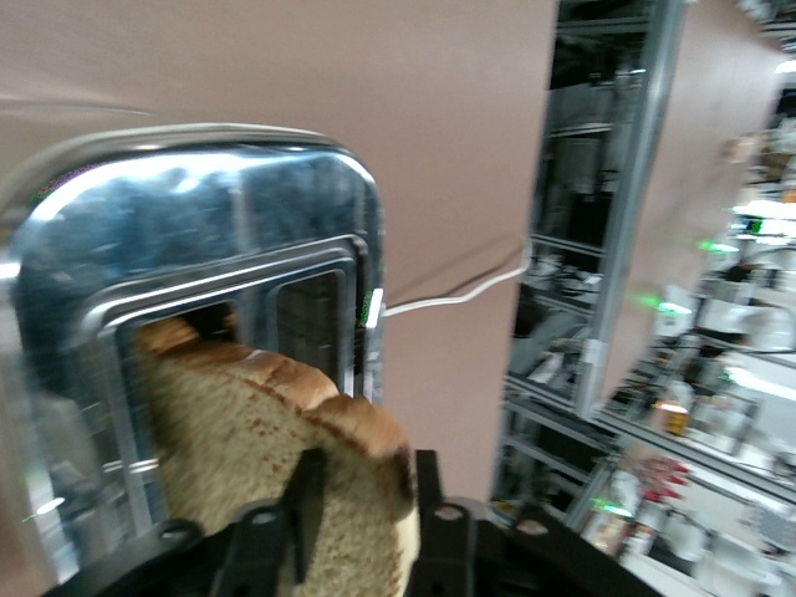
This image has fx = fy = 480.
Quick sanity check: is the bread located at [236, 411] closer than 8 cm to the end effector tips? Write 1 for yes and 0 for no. 1
